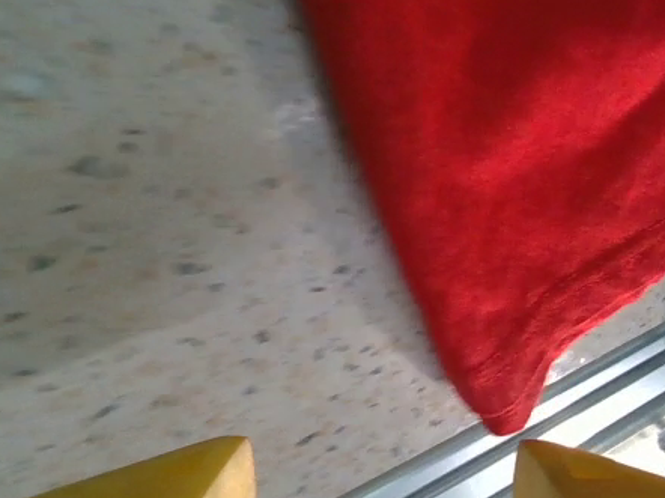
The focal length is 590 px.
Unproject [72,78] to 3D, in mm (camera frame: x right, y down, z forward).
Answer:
(-37, -24, 85)

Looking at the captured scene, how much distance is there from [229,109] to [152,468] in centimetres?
5.6

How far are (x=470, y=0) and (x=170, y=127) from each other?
2.14 inches

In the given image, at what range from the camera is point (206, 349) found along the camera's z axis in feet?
0.392

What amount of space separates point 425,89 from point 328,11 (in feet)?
0.075

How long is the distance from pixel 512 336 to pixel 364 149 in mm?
70

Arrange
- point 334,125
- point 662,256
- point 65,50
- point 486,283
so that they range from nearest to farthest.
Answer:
1. point 65,50
2. point 334,125
3. point 486,283
4. point 662,256

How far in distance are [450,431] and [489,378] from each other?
0.037 meters

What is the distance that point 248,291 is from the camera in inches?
4.59

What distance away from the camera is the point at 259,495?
150 mm

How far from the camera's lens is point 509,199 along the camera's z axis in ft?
0.425

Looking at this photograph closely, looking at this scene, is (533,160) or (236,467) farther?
(533,160)

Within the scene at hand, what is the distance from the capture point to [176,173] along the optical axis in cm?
9.9

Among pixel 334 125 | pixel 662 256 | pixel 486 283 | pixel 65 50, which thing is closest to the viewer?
pixel 65 50

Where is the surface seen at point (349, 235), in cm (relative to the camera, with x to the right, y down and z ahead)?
(0.4, -0.3, 12.1)

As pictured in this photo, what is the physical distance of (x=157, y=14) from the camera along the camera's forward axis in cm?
8.6

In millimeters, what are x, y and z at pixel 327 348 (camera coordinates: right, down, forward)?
(-1, 23, 134)

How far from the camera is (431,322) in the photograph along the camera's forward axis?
0.437ft

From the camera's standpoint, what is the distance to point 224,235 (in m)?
0.108

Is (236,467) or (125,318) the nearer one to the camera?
(236,467)

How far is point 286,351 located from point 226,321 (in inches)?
0.69

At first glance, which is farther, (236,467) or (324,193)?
(324,193)

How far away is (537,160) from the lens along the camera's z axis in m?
0.127
